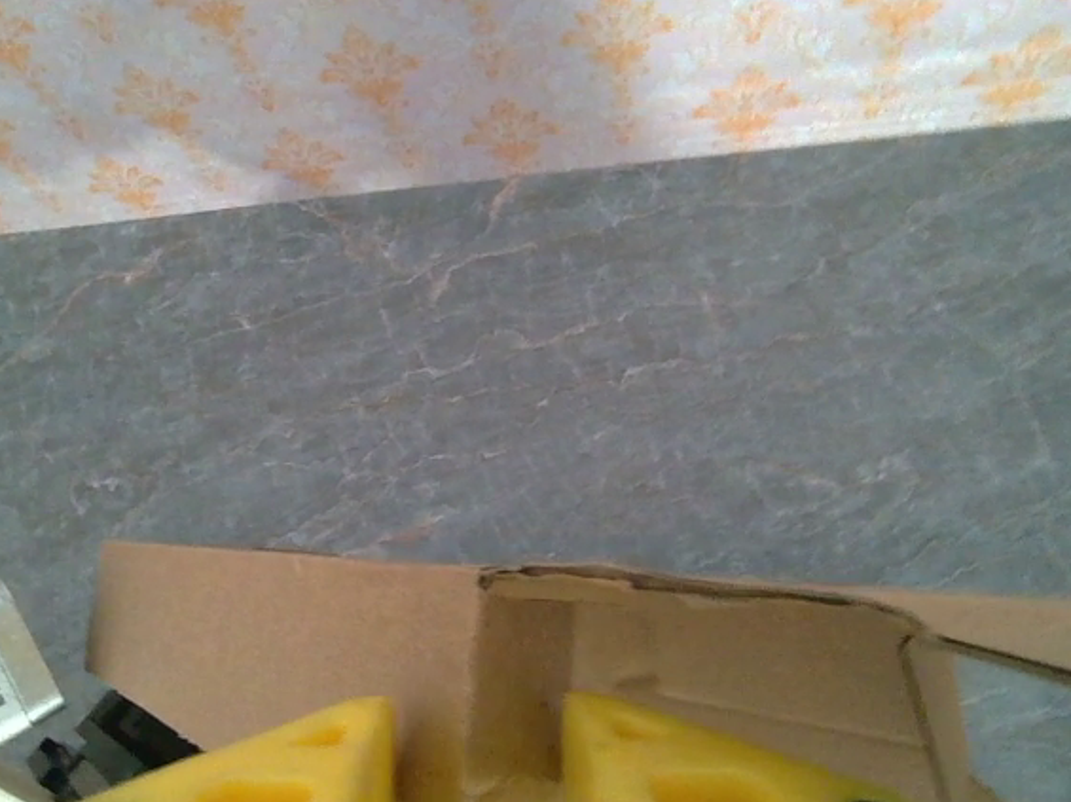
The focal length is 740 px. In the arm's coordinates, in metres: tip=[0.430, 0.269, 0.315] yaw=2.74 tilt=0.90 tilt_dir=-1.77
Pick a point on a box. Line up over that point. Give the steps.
Box: pixel (230, 643)
Spot straight below the gripper: (475, 725)
Offset right in the picture ≈ -0.058 m
Offset up in the picture ≈ 0.019 m
Picture right, in the arm's axes = (cos(yaw), sin(yaw)) = (cos(2.74), sin(2.74)) = (-0.920, 0.391)
Picture up, in the arm's axes = (-sin(yaw), cos(yaw)) = (-0.391, -0.920)
Move = offset right × picture right + offset up × picture up = -0.058 × (-0.920, 0.391) + 0.019 × (-0.391, -0.920) = (0.046, -0.040) m
New position = tip + move = (0.430, 0.269) + (0.046, -0.040) = (0.476, 0.229) m
Distance to move = √(0.046² + (-0.040)²) = 0.061 m
Lined up already (within 0.02 m)? 0.061 ≥ 0.02, so no
